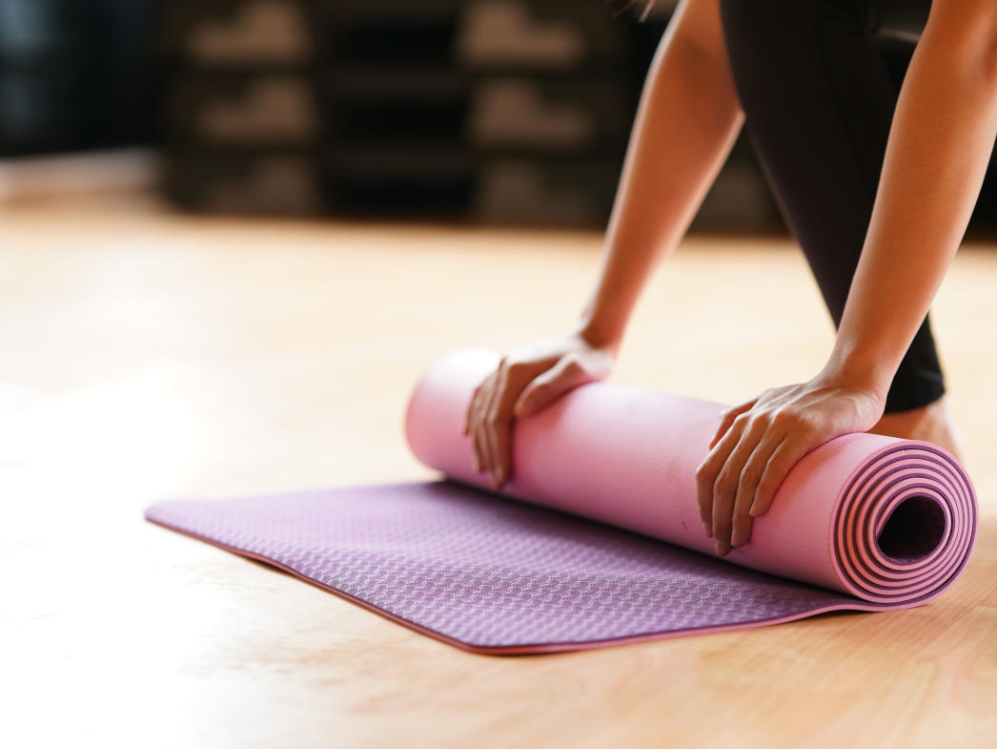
z offset pixel (701, 42) from the rolled yoga mat at (583, 562): 0.9 ft.
est. distance the rolled yoga mat at (583, 562) to pixel (681, 71): 1.7 ft.
foreground pick, pixel (681, 71) vs pixel (168, 595): Pixel (168, 595).
viewer distance to pixel (594, 433): 5.9 ft.
